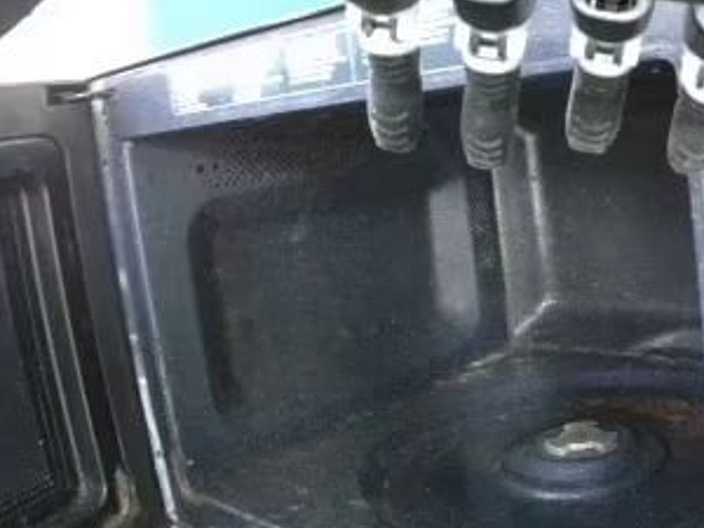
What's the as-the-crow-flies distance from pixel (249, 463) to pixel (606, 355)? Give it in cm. Roughly 25.5 cm
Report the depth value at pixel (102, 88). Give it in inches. Roughly 16.0 in
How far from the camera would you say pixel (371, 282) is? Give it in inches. Roughly 22.1 in
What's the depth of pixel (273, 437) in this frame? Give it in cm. Roughly 50.2 cm
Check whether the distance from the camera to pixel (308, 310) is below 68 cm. Yes
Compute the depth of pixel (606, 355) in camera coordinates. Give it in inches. Roughly 22.7 in
